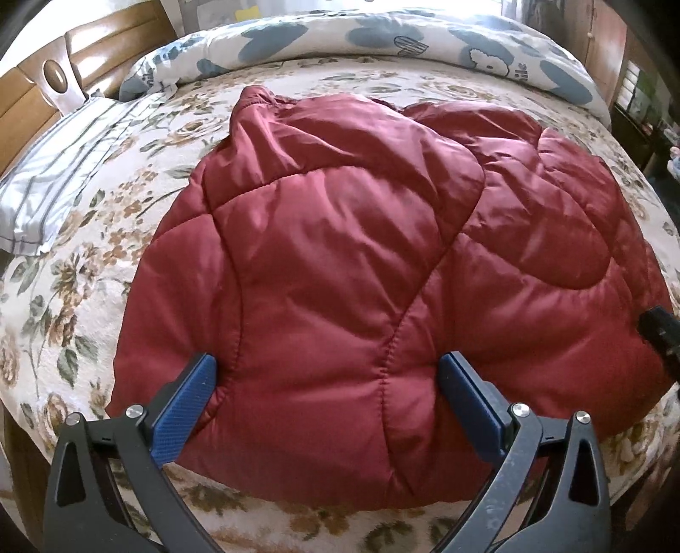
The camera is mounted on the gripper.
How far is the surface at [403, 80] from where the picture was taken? Around 44.2cm.
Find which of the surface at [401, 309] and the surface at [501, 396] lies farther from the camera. The surface at [401, 309].
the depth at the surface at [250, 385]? Around 9.1cm.
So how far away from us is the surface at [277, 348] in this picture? Around 9.1cm.
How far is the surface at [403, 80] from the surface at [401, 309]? Around 58.5cm.
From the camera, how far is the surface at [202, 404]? Around 8.6cm.
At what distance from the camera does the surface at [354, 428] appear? Around 7.8cm.
